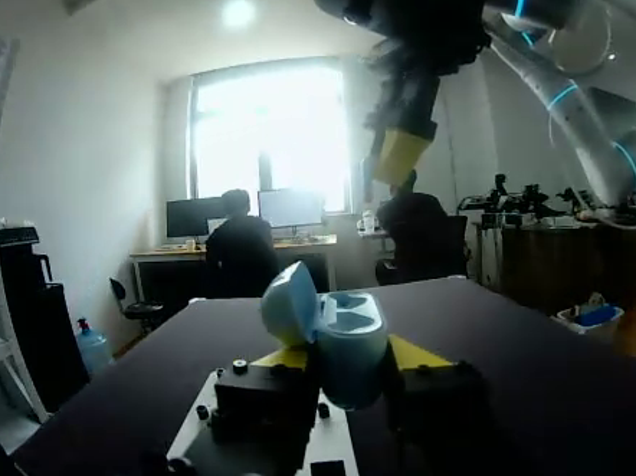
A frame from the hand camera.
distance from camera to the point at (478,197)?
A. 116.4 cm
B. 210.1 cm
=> B
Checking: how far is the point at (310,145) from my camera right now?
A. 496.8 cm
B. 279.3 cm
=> B
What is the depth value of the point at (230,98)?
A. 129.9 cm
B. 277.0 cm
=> B
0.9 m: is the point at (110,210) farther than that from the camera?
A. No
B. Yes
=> B
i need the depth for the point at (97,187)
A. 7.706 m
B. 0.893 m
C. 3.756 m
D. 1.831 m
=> D
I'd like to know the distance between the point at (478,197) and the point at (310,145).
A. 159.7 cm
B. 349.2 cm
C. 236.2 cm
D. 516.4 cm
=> A
